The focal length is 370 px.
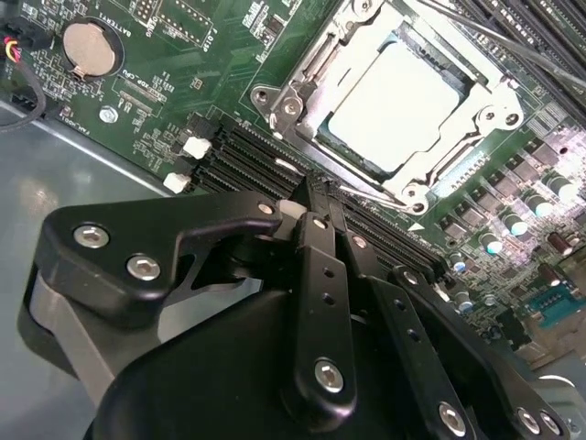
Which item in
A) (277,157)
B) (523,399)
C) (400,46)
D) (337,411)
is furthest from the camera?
(277,157)

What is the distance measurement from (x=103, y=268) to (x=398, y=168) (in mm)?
134

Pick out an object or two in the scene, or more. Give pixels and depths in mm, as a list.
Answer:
- silvery cpu cover (476, 114): 151 mm
- green motherboard (184, 82): 153 mm

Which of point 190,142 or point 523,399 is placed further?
point 190,142

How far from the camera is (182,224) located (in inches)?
3.40

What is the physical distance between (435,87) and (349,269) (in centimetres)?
8.4

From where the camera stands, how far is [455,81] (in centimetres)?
14.6

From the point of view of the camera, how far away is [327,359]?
0.066 meters

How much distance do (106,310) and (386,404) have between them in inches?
2.20

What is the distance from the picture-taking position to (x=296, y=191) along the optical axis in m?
0.159

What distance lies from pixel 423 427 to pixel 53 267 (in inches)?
2.81

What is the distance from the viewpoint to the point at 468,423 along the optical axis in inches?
2.58

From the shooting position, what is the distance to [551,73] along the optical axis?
145 millimetres

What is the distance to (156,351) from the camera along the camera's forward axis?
0.061 metres

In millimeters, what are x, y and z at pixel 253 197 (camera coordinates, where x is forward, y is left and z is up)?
(113, 12, 6)

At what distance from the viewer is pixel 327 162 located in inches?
6.70

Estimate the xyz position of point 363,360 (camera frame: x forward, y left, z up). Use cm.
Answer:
(7.8, -1.6, -3.1)
